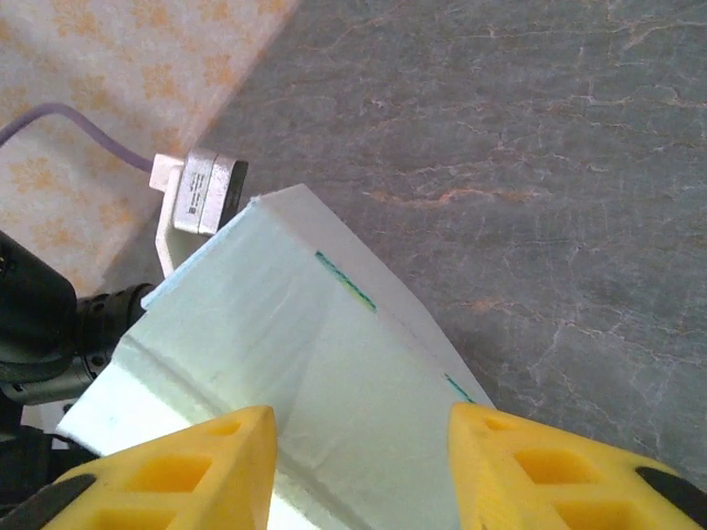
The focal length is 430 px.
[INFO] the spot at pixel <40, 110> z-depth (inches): 22.7
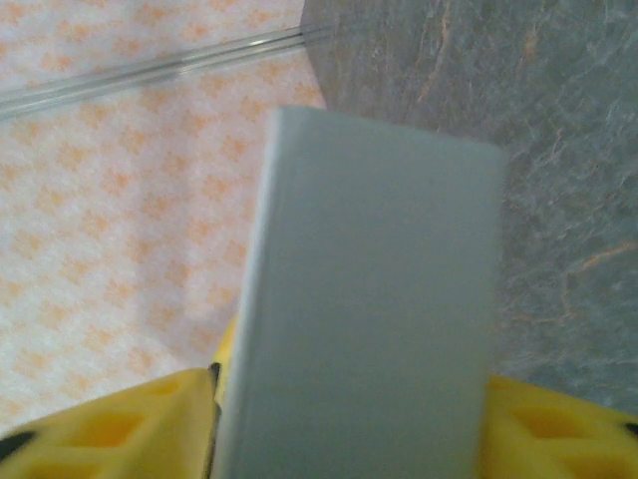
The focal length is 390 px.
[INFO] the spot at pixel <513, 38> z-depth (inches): 12.3
